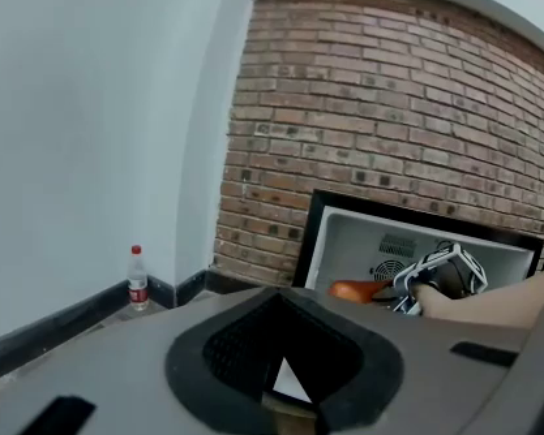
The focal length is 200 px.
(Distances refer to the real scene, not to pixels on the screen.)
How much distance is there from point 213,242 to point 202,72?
61.7 centimetres

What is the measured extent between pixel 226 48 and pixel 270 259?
0.800 metres

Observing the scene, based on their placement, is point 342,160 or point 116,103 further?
point 342,160

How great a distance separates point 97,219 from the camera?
1.451ft

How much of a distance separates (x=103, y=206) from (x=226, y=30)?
2.337 ft

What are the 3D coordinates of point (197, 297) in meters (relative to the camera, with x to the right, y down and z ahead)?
(-0.286, 0.316, 0.728)

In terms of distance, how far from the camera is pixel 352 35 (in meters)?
0.527

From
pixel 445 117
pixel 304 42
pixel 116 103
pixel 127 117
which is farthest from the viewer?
pixel 304 42

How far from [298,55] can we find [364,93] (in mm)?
288

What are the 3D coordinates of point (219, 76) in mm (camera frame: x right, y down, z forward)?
(-185, -489, 569)

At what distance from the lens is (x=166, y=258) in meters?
0.602

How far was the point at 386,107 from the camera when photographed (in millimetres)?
555

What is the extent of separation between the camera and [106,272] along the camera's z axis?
49.3 cm

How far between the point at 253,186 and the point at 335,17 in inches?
30.09

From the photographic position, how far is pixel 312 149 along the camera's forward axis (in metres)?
0.635

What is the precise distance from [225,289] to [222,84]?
79.1 cm

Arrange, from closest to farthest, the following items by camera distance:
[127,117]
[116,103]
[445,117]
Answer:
1. [116,103]
2. [127,117]
3. [445,117]

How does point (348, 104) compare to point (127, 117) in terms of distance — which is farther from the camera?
point (348, 104)

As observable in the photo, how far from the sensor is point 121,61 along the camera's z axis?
35.7 cm

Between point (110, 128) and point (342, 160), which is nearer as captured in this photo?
point (110, 128)

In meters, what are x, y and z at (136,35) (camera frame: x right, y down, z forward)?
(-0.393, -0.503, 0.352)

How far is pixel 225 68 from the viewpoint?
578mm

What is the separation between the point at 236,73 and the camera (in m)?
0.641
